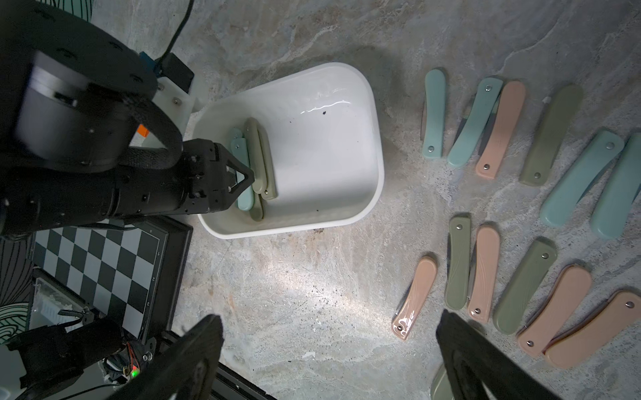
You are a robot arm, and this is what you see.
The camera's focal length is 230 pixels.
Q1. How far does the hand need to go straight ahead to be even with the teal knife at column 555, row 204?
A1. 141 millimetres

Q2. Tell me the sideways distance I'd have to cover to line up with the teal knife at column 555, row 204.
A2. Right: 233 millimetres

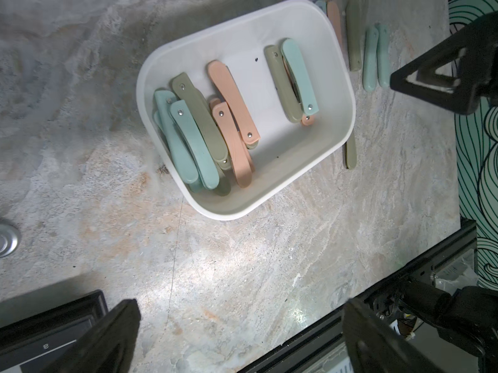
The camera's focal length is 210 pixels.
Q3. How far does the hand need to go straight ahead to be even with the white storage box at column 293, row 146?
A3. 237 millimetres

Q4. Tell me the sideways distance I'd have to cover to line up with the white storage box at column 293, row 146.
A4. Right: 80 millimetres

